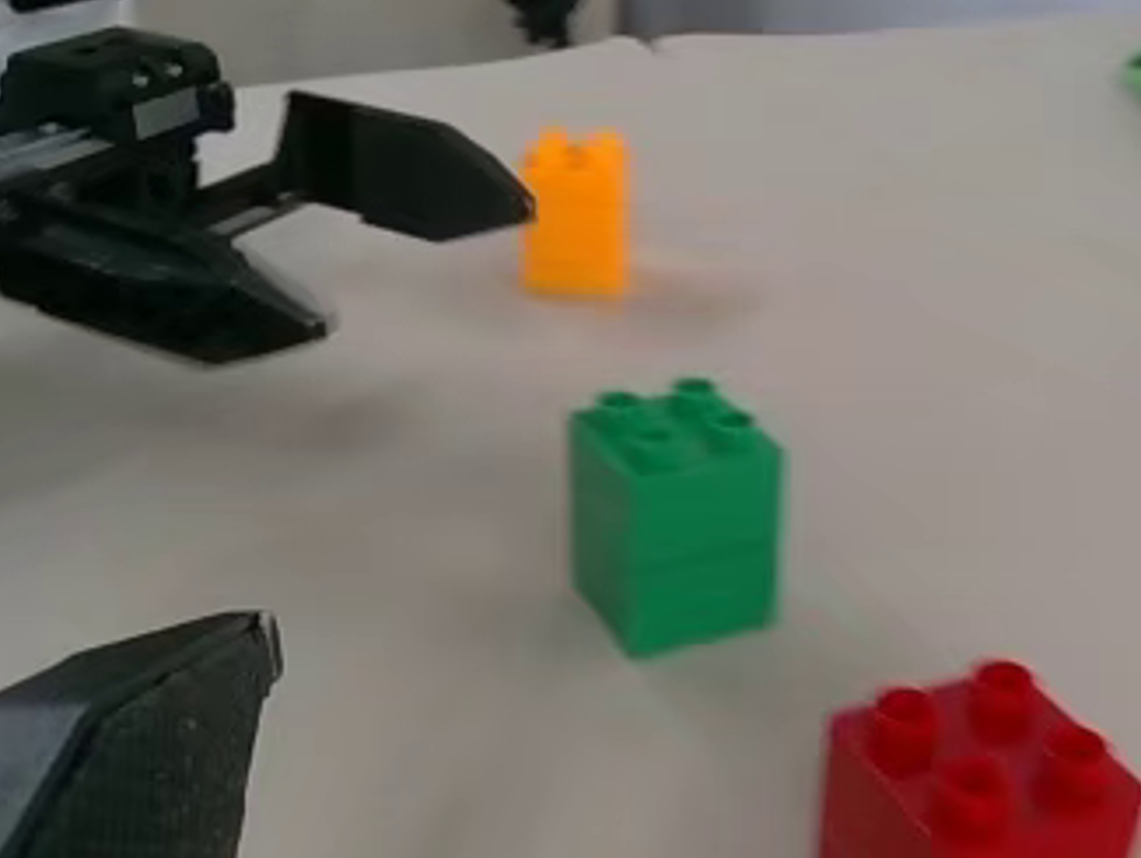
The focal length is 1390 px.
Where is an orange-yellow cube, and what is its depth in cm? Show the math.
Location: (572, 211)
Opposite edges: (574, 134), (574, 295)
Size in pixels = 295 - 134 = 161 px
Actual size ≈ 4.9 cm
Distance = focal length × actual size / size in pixels = 1390 × 4.9 / 161 = 42.3 cm
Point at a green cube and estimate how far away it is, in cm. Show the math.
Location: (677, 513)
Opposite edges: (677, 383), (677, 649)
Size in pixels = 649 - 383 = 266 px
Actual size ≈ 5.2 cm
Distance = focal length × actual size / size in pixels = 1390 × 5.2 / 266 = 27.2 cm
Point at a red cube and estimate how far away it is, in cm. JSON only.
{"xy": [974, 852], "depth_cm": 17.0}
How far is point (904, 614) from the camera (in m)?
0.283
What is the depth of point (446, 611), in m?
0.283
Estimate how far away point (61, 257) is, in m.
0.305
